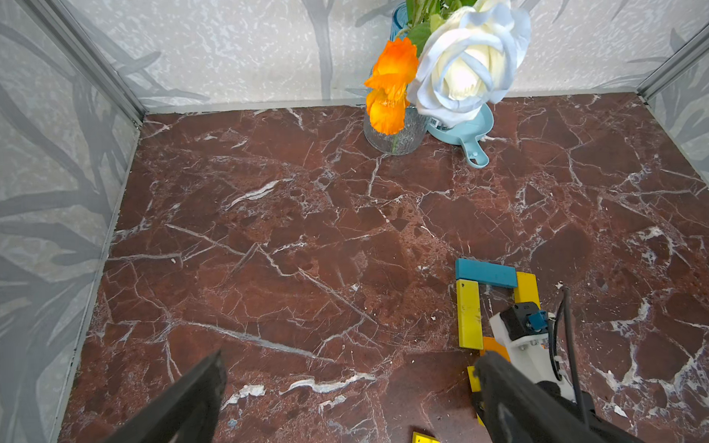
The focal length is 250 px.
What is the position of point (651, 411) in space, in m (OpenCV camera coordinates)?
(0.405, 0.243, 0.350)

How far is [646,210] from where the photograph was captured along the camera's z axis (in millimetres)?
485

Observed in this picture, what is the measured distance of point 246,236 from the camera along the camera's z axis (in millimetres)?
408

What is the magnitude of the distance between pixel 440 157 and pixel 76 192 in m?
0.624

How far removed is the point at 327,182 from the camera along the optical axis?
46.0 cm

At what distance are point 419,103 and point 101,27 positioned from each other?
52.5cm

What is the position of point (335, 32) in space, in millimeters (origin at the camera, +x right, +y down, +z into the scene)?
(-34, -319, 457)

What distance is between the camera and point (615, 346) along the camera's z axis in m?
0.382

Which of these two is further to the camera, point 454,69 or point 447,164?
point 447,164

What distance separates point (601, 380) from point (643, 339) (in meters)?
0.104

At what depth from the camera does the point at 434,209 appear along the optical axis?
1.489 feet

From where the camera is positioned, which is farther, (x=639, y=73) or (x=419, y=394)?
(x=639, y=73)

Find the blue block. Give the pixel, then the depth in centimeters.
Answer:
[486,272], 39.8 centimeters

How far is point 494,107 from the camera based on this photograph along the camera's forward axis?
1.865 feet

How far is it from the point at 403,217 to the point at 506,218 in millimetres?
186

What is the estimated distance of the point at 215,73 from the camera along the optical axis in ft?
1.592

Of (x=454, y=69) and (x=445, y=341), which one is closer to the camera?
(x=454, y=69)

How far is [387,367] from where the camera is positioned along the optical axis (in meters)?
0.348
